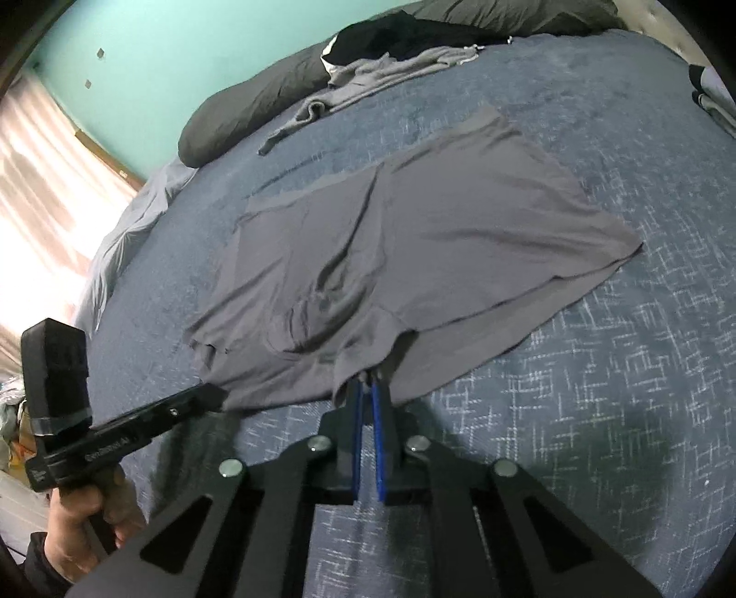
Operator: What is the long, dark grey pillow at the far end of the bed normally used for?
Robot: Resting one's head
Operator: What is the distance between the camera and the spot at (345,225) in inches?
Robot: 9.6 inches.
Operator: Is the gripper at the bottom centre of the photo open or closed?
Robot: Closed, or nearly so
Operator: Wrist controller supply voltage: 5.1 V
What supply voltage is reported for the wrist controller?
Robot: 5.1 V
Operator: Say whether the spot at (235,166) sits closer to the lens than the spot @ (437,230) does.
Robot: Nope.
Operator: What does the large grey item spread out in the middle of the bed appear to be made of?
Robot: Soft fabric
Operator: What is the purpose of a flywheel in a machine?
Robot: A flywheel stores rotational energy and helps to keep the machine's speed steady.
